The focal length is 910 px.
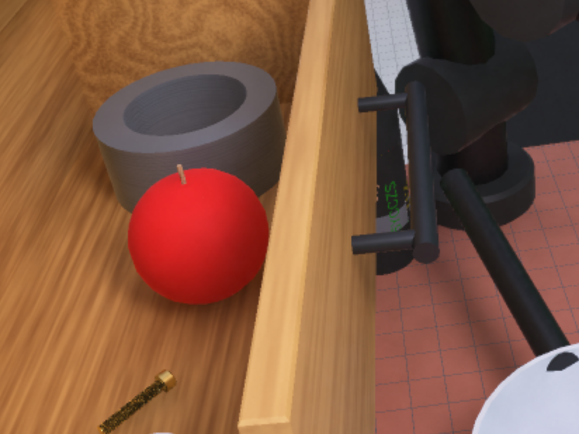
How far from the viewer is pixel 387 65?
2867 mm

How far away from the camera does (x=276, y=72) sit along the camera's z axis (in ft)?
2.055

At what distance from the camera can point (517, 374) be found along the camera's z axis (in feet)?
1.683

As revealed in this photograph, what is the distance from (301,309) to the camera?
0.239 meters

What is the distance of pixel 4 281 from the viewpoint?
1.697 ft

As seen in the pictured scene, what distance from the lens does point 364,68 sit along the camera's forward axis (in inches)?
21.28

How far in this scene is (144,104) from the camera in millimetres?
585

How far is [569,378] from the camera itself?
0.533 meters

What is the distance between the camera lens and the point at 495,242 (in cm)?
58.6
